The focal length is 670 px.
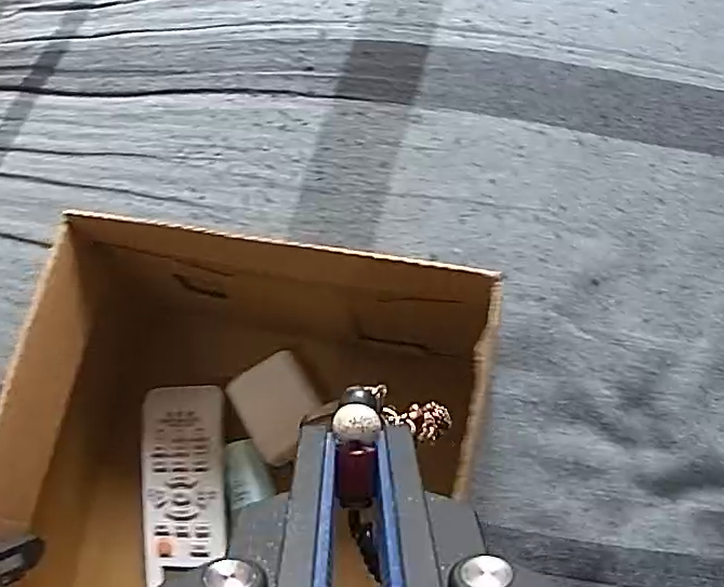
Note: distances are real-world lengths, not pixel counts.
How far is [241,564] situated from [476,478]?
28.1 cm

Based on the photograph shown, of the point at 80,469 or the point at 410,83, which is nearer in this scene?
the point at 80,469

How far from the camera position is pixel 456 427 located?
0.353 meters

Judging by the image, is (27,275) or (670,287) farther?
(27,275)

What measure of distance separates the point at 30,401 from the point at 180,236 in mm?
112

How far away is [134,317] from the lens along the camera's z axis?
0.384 meters

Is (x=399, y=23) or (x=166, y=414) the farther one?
(x=399, y=23)

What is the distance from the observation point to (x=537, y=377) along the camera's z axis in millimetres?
355

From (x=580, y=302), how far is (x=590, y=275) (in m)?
0.018

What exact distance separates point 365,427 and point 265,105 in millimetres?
369

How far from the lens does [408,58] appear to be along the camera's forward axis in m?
0.439

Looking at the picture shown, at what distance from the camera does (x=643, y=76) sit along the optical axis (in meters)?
0.406

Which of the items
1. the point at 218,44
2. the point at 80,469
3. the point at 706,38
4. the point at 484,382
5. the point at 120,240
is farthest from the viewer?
the point at 218,44

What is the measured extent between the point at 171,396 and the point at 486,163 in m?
0.235

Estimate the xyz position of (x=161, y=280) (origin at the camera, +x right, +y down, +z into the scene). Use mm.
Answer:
(-112, -7, 361)

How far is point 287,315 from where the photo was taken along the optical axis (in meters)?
0.360

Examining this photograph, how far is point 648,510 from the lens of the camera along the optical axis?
1.060ft

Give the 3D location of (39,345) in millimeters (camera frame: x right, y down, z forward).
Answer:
(-158, 26, 299)

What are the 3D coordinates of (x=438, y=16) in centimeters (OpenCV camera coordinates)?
(5.6, -20.0, 44.8)

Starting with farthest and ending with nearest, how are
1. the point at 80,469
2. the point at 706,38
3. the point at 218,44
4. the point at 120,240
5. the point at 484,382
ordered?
the point at 218,44
the point at 706,38
the point at 80,469
the point at 120,240
the point at 484,382

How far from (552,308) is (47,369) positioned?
0.895 feet

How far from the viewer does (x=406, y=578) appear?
0.082m

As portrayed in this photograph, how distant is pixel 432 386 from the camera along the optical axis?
1.192 ft
